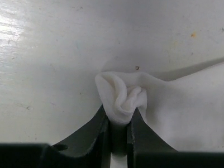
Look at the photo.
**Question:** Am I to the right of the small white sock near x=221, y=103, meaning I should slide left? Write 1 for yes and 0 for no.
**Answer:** 0

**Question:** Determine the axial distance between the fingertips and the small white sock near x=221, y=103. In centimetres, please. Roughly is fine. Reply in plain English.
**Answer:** The forward distance from the fingertips along the gripper's axis to the small white sock near x=221, y=103 is 2 cm.

